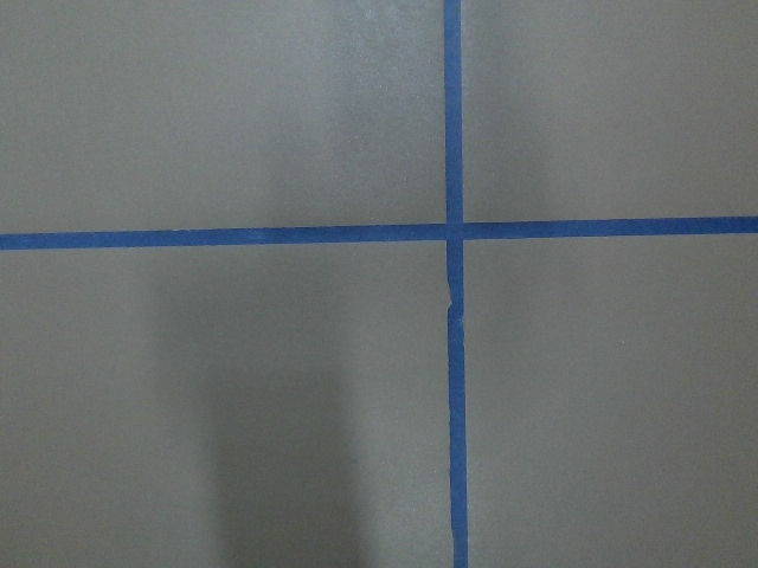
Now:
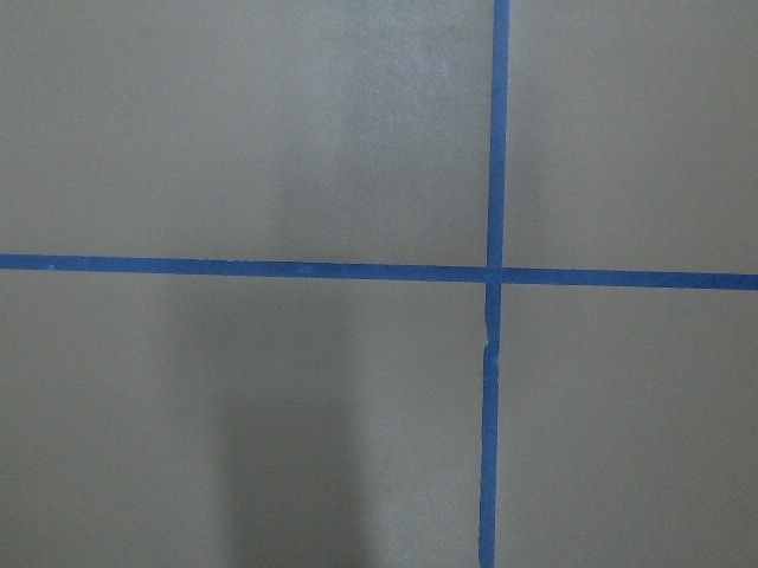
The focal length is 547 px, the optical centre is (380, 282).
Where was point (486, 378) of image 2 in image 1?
[451, 340]
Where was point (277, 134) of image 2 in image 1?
[218, 92]
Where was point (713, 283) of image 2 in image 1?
[687, 228]
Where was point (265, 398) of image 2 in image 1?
[221, 372]
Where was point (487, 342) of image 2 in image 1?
[450, 303]
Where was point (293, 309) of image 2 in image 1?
[245, 277]
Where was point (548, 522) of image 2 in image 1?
[523, 487]
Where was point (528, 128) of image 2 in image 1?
[485, 72]
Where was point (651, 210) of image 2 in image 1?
[619, 153]
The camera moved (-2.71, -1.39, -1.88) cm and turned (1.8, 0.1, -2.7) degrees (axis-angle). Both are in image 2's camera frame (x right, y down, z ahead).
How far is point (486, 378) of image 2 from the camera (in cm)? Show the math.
In image 1: (451, 340)
Lens distortion: small
Without the rotation = (451, 340) rotated by (-1.8, -0.1, 2.7) degrees = (447, 361)
Parallax in x = 447 - 486 = -39 px
Pixels from centre = 447 - 380 = 67 px
Depth = (focal length * move right - pixels from centre * move ahead) / parallax = (547 * (-2.71) - 67 * (-1.88)) / (-39) = (-1482.37 - (-125.96)) / (-39) = -1356.41 / (-39) = 34.8 cm
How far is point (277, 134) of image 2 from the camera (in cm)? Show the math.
In image 1: (218, 92)
Lens distortion: small
Without the rotation = (218, 92) rotated by (-1.8, -0.1, 2.7) degrees = (227, 104)
Parallax in x = 227 - 277 = -50 px
Pixels from centre = 227 - 380 = -153 px
Depth = (focal length * move right - pixels from centre * move ahead) / parallax = (547 * (-2.71) - (-153) * (-1.88)) / (-50) = (-1482.37 - 287.64) / (-50) = -1770.01 / (-50) = 35.4 cm
